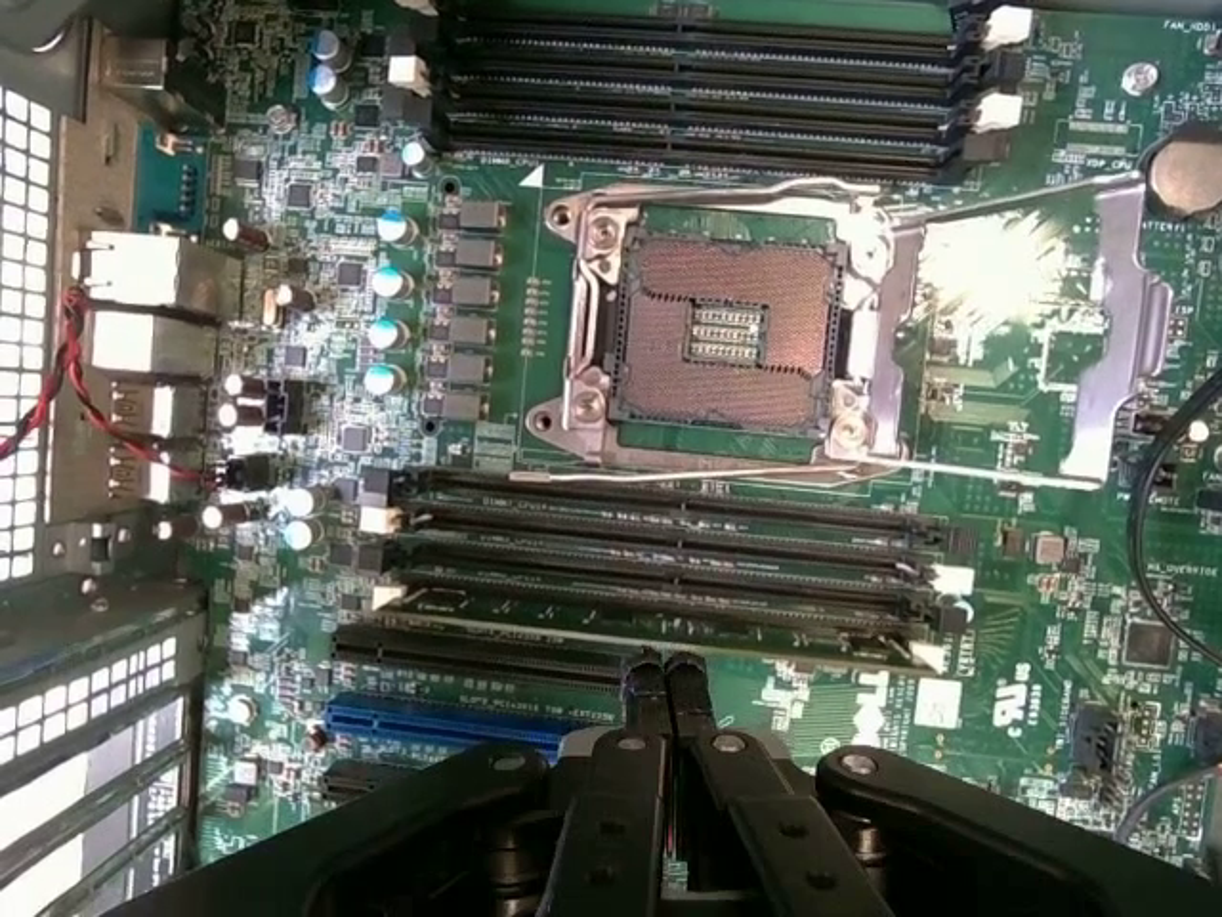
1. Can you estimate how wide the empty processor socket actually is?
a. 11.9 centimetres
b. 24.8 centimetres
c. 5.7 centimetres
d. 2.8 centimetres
c
